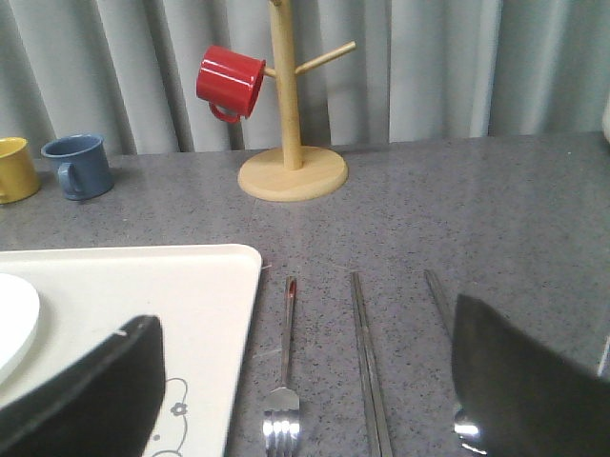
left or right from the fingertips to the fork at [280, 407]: left
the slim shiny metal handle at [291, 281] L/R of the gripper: left
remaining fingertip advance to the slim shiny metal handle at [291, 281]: 30.1cm
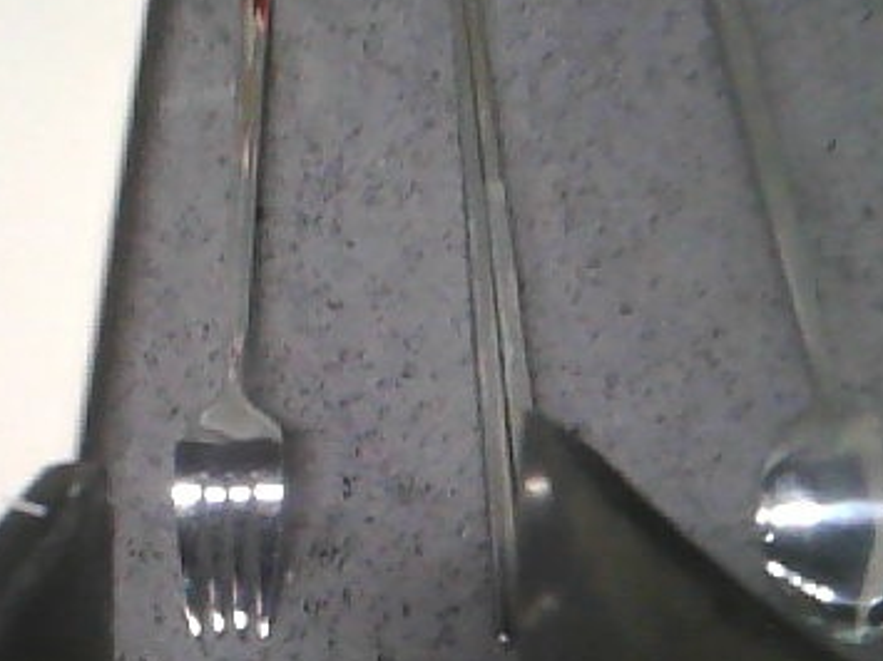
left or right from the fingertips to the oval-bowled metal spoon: right
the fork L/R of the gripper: left
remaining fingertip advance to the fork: 13.6cm
